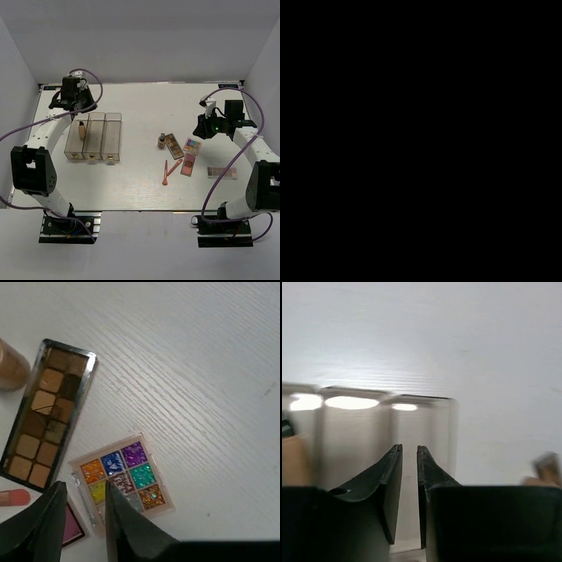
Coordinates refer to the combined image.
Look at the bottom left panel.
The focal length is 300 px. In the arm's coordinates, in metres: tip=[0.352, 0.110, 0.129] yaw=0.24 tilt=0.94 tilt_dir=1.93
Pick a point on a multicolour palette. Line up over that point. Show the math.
Multicolour palette: at (120, 476)
Where the gripper would land: (111, 480)
Error right in the image ≈ 0.008 m
Error up in the image ≈ 0.004 m
Image right, in the arm's axes = (cos(yaw), sin(yaw)) = (cos(0.24), sin(0.24)) = (0.971, 0.238)
Image up, in the arm's axes = (-sin(yaw), cos(yaw)) = (-0.238, 0.971)
Move = error right × image right + error up × image up = 0.008 × (0.971, 0.238) + 0.004 × (-0.238, 0.971) = (0.007, 0.006) m
Goal = tip + move = (0.352, 0.110) + (0.007, 0.006) = (0.359, 0.116) m
Length of the move = √(0.007² + 0.006²) = 0.009 m
Lined up before the move (within 0.02 m)? 0.009 < 0.02, so yes
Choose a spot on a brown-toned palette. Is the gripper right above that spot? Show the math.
Brown-toned palette: at (47, 414)
Where the gripper would land: (111, 480)
Error right in the image ≈ -0.057 m
Error up in the image ≈ 0.058 m
Image right, in the arm's axes = (cos(yaw), sin(yaw)) = (cos(0.24), sin(0.24)) = (0.971, 0.238)
Image up, in the arm's axes = (-sin(yaw), cos(yaw)) = (-0.238, 0.971)
Move = error right × image right + error up × image up = -0.057 × (0.971, 0.238) + 0.058 × (-0.238, 0.971) = (-0.069, 0.043) m
Goal = tip + move = (0.352, 0.110) + (-0.069, 0.043) = (0.283, 0.153) m
Length of the move = √((-0.069)² + 0.043²) = 0.081 m
Lined up (within 0.02 m)? 0.081 ≥ 0.02, so no
